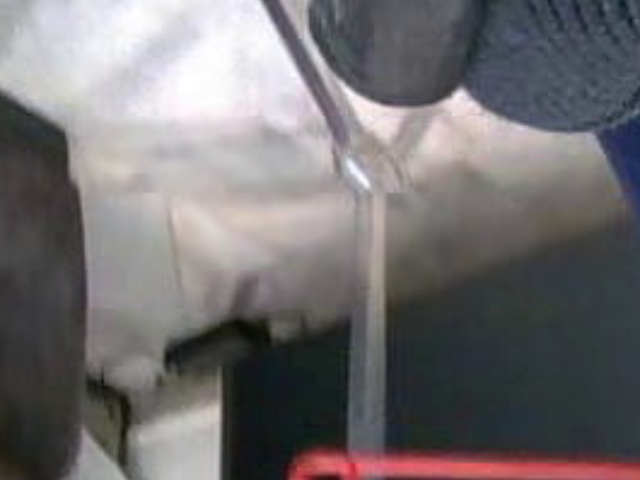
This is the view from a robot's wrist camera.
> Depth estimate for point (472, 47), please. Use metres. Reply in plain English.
Its depth is about 0.072 meters.
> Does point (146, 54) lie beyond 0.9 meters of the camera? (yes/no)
Yes
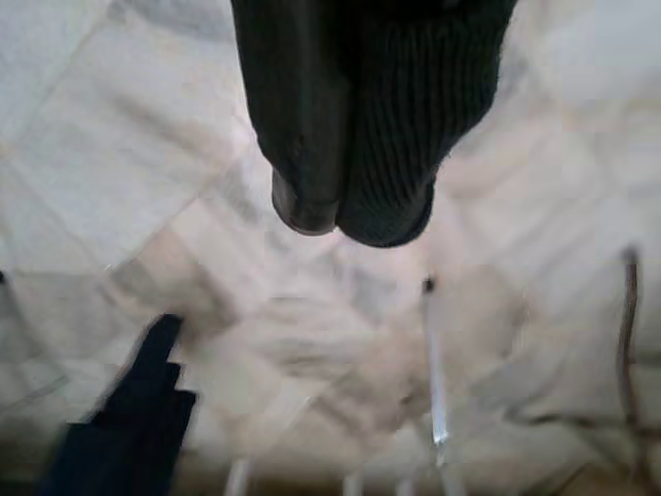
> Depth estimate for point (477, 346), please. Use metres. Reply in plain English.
Its depth is about 1.054 meters.
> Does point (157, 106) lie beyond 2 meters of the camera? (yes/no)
No
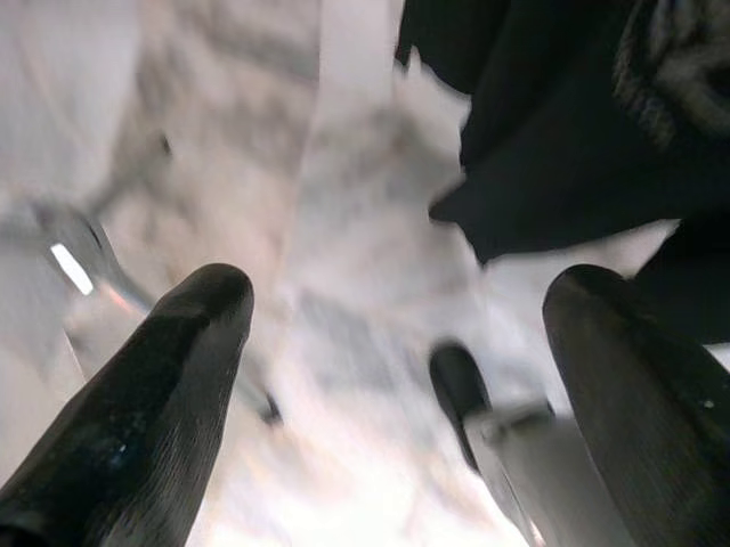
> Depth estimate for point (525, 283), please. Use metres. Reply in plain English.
Its depth is about 0.642 meters.
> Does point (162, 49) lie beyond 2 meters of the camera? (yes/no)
No
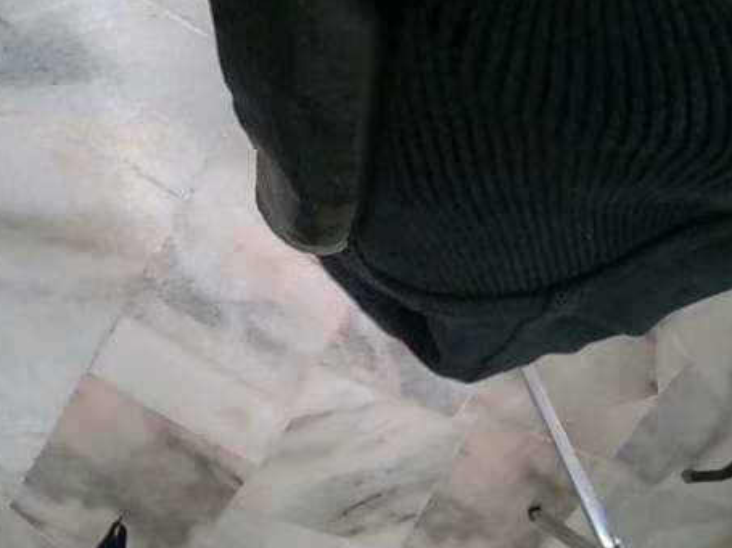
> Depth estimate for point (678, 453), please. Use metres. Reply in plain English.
Its depth is about 1.198 meters.
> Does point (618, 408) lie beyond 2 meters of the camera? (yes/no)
No
